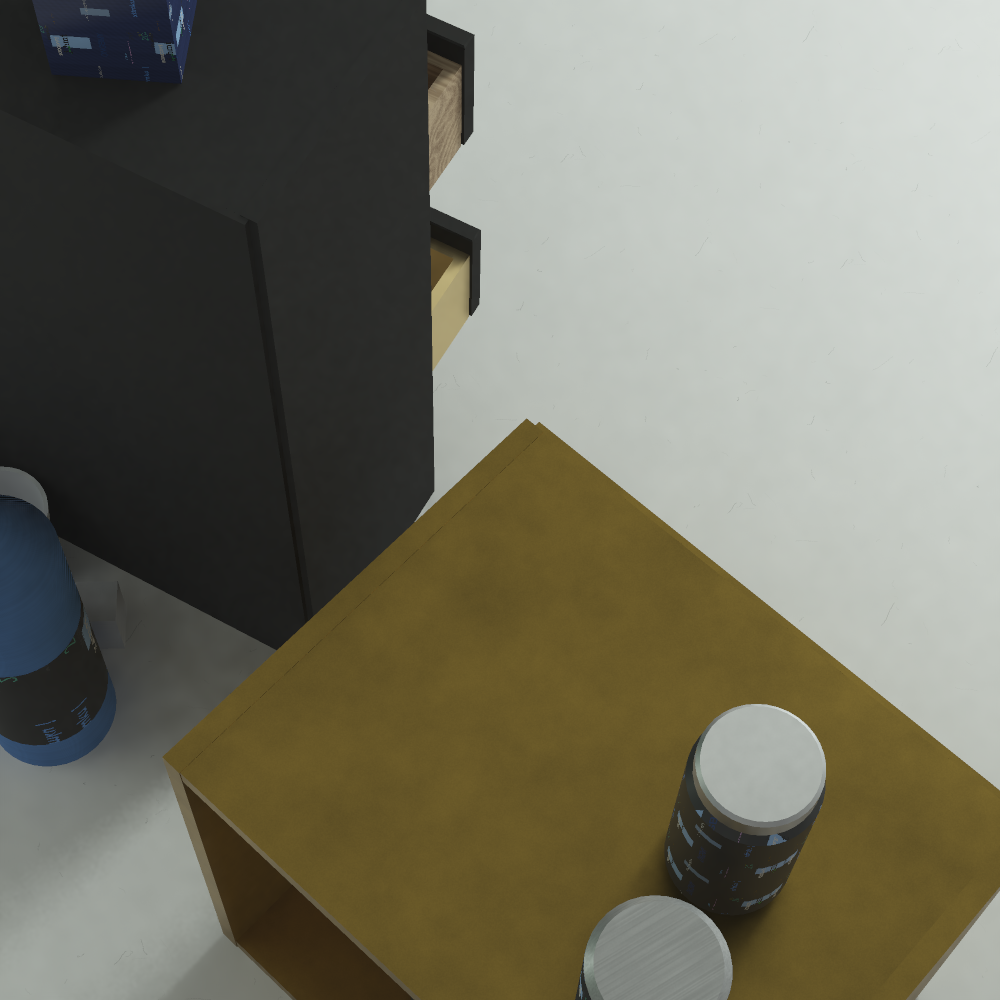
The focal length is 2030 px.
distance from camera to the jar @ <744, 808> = 3.0 ft
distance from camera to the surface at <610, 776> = 3.5 ft
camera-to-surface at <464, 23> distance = 5.7 ft
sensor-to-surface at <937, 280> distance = 5.3 ft
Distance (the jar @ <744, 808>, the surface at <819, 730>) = 0.6 ft
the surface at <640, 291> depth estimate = 5.3 ft
